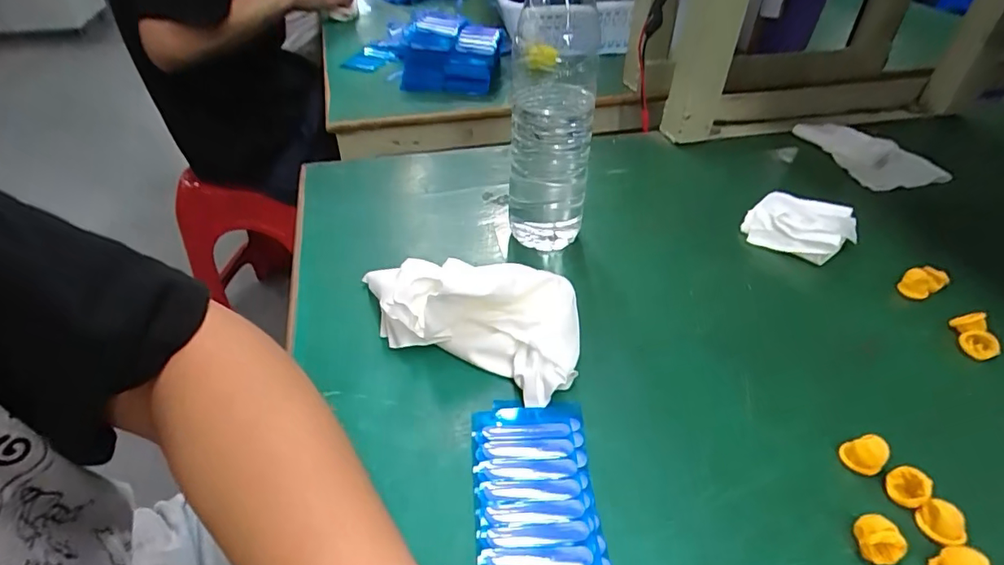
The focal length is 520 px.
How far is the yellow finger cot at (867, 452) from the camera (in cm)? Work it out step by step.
Opposite edges: (837, 453), (890, 453)
Actual size ≈ 3.0 cm
Size in pixels = 890 − 837 = 53 px
Depth = focal length × actual size ÷ size in pixels = 520 × 3.0 ÷ 53 = 29.4 cm
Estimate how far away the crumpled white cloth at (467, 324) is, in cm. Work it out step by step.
Opposite edges: (379, 324), (579, 340)
Actual size ≈ 13.8 cm
Size in pixels = √((579 − 379)² + (340 − 324)²) = 201 px
Depth = focal length × actual size ÷ size in pixels = 520 × 13.8 ÷ 201 = 35.7 cm
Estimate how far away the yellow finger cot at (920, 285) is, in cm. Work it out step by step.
Opposite edges: (896, 283), (949, 283)
Actual size ≈ 4.2 cm
Size in pixels = 949 − 896 = 53 px
Depth = focal length × actual size ÷ size in pixels = 520 × 4.2 ÷ 53 = 41.2 cm
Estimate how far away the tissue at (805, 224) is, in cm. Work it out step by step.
Opposite edges: (744, 216), (857, 241)
Actual size ≈ 10.1 cm
Size in pixels = √((857 − 744)² + (241 − 216)²) = 116 px
Depth = focal length × actual size ÷ size in pixels = 520 × 10.1 ÷ 116 = 45.3 cm
